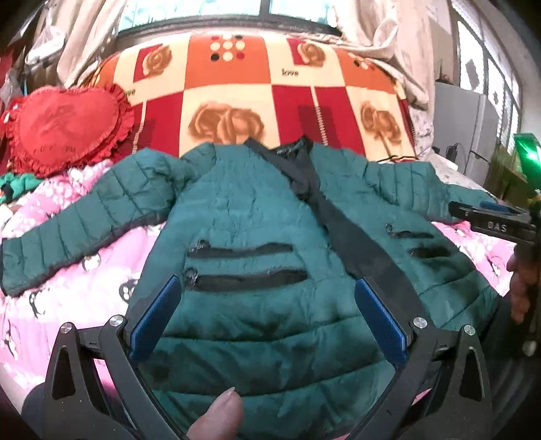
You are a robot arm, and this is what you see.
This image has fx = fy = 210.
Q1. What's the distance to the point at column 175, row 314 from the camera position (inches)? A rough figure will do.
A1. 6 in

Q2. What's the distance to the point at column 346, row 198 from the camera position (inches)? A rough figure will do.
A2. 15 in

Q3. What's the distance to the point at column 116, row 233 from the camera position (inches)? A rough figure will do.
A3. 9 in

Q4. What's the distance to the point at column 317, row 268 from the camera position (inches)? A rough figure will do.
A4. 8 in

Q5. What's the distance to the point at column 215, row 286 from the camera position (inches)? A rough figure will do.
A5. 7 in

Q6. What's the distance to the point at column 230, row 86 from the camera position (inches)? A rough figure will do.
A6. 20 in

